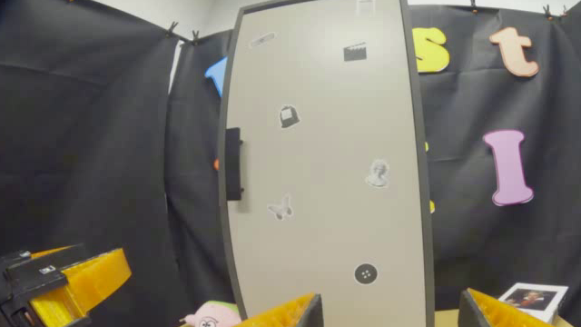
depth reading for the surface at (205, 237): 1.218 meters
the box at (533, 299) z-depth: 0.491 meters
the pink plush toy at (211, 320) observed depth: 0.742 meters
